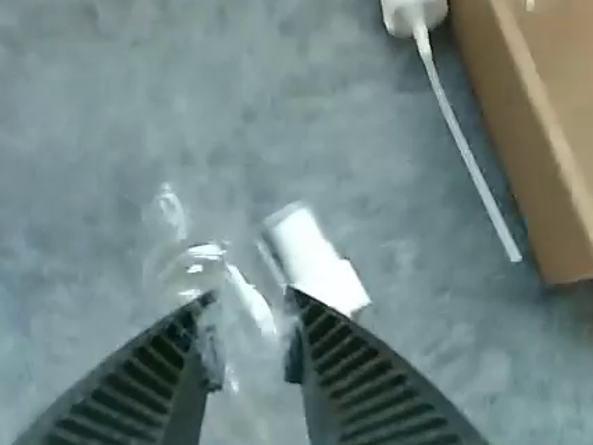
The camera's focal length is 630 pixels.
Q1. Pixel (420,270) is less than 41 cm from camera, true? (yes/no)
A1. Yes.

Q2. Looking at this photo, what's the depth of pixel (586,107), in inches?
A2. Around 9.1 in.

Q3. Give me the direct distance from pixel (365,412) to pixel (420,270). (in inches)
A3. 5.3 in

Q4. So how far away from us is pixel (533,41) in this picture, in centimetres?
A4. It's 23.7 cm away.

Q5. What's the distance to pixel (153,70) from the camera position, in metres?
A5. The camera is 0.240 m from pixel (153,70).

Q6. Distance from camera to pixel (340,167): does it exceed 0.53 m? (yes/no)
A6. No.

